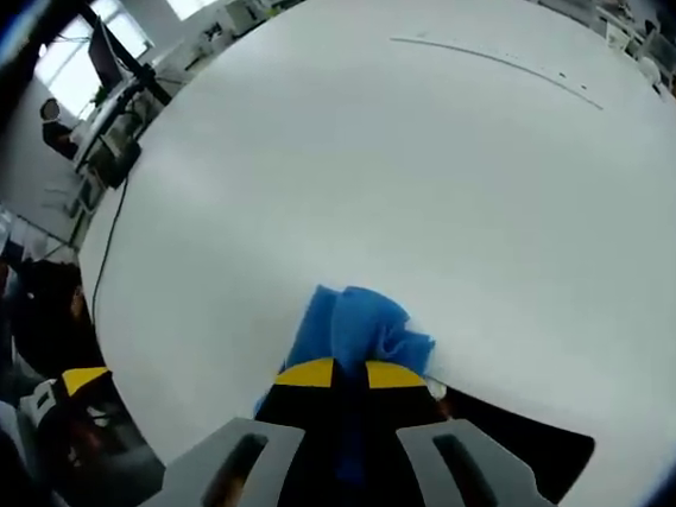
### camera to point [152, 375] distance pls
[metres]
0.173

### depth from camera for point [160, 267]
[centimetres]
21.1

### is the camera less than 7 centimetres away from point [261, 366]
no

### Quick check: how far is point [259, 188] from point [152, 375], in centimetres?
21.3

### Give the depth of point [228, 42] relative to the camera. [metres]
2.651

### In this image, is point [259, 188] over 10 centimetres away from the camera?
yes

